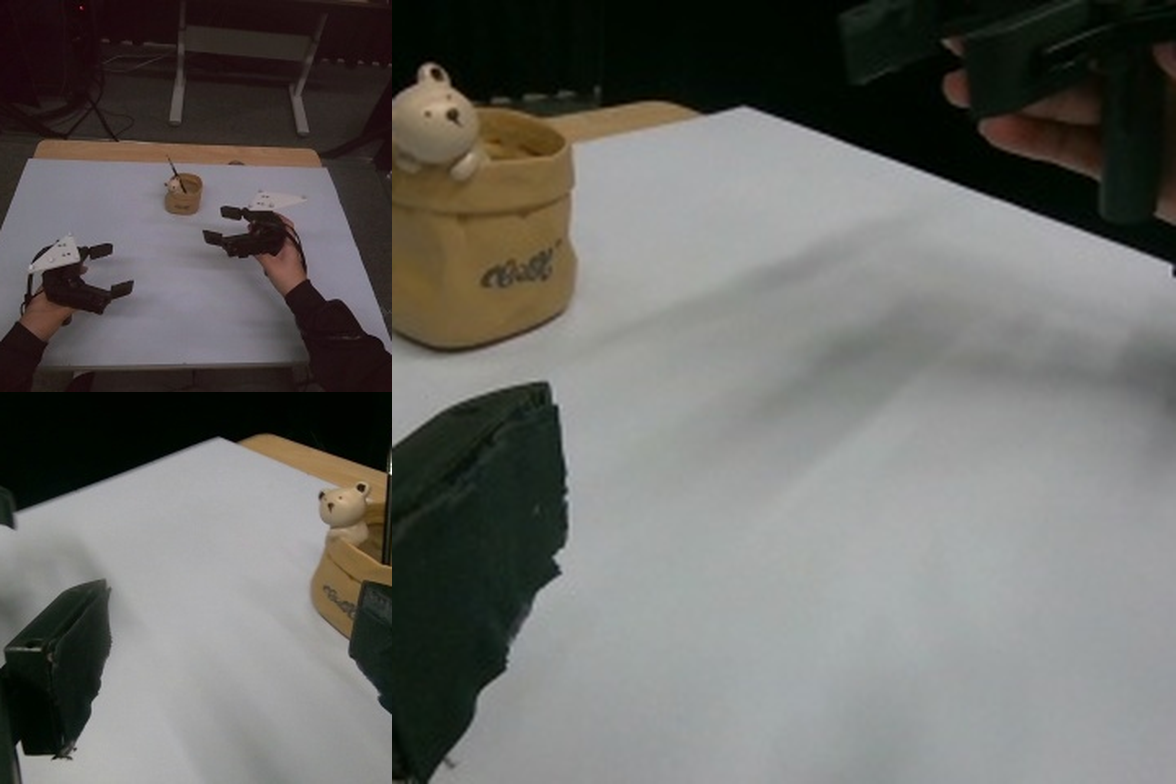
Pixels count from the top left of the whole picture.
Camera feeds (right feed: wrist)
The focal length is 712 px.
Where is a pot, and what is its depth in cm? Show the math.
Position in the image: (468, 229)
Edge pixels: (463, 92), (470, 346)
Apparent size = √((470 − 463)² + (346 − 92)²) = 254 px
Real size ≈ 9.7 cm
Depth = focal length × real size / apparent size = 712 × 9.7 / 254 = 27.2 cm
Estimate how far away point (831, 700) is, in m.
0.199
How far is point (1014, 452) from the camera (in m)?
0.313
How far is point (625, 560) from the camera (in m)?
0.224
